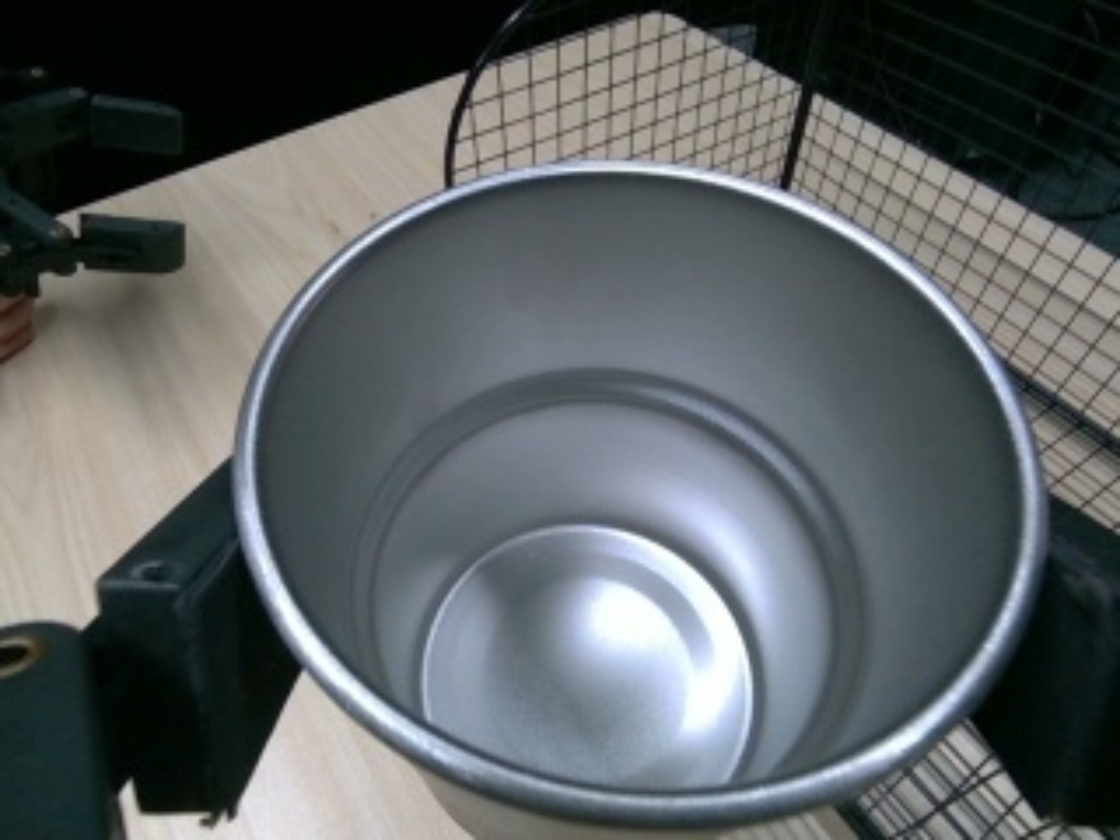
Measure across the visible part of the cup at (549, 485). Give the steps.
True span ~ 6.5 cm
Endpoints: (239, 451), (1043, 540)
Span in pixels = sqrt((1043 - 239)**2 + (540 - 451)**2) = 809 px
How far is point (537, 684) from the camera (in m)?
0.114
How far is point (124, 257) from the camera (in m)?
0.322
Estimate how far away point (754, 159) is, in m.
0.482
